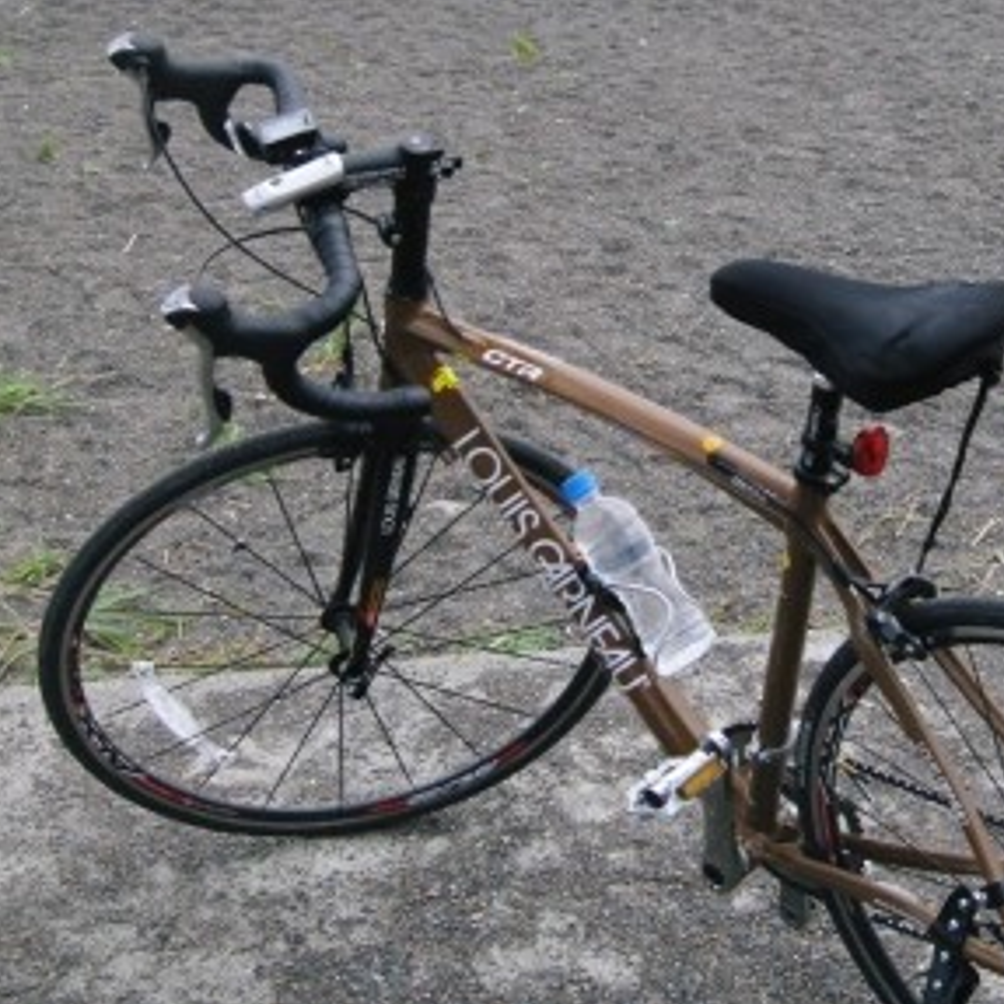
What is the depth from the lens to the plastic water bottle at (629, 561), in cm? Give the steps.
Opposite edges: (573, 474), (696, 666)
Physical span across the line of sight: about 31.5 cm
Span in the image = sqrt((696 - 573)^2 + (666 - 474)^2) = 228 px
Focal length: about 2270 px
Distance = focal length * physical span / span in the image = 2270 * 31.5 / 228 = 313.6 cm
